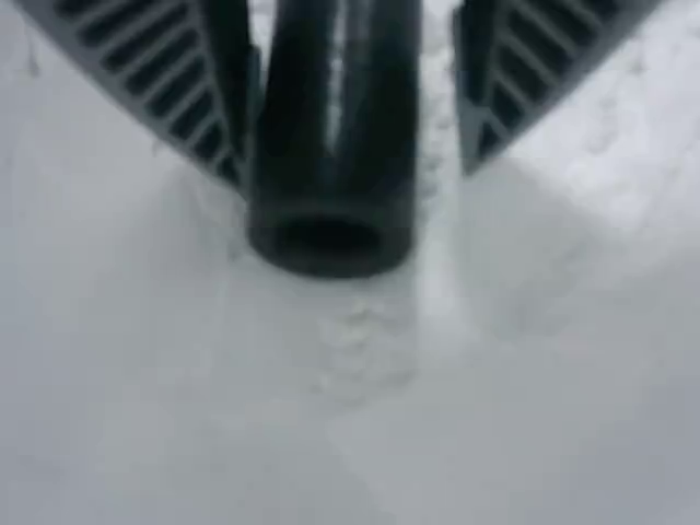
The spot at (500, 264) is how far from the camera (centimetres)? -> 11.7 cm
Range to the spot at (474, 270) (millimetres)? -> 118 mm
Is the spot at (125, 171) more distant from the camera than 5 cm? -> yes
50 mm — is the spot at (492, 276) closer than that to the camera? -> no
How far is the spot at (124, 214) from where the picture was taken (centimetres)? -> 12.2 cm
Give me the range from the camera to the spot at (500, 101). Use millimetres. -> 79 mm
